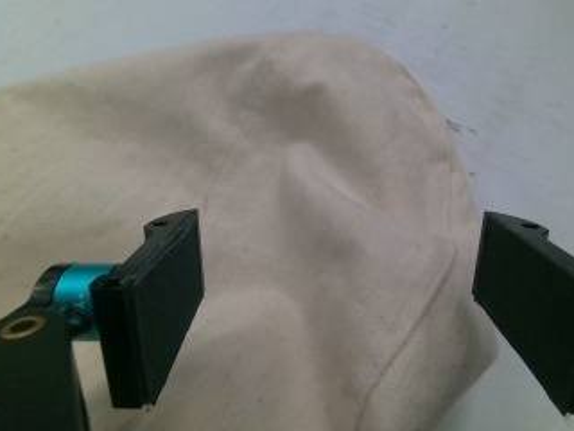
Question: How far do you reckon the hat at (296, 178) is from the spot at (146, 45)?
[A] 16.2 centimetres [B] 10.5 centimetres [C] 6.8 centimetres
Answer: A

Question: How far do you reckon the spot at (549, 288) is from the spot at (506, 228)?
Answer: 1.8 centimetres

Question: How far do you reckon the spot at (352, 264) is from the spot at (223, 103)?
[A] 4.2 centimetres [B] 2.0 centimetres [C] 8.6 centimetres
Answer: C

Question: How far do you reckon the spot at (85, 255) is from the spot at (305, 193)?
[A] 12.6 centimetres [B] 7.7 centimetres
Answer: B

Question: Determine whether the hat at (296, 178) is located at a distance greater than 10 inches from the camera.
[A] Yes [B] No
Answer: B

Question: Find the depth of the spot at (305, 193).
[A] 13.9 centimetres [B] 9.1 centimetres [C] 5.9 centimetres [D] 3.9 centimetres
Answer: A

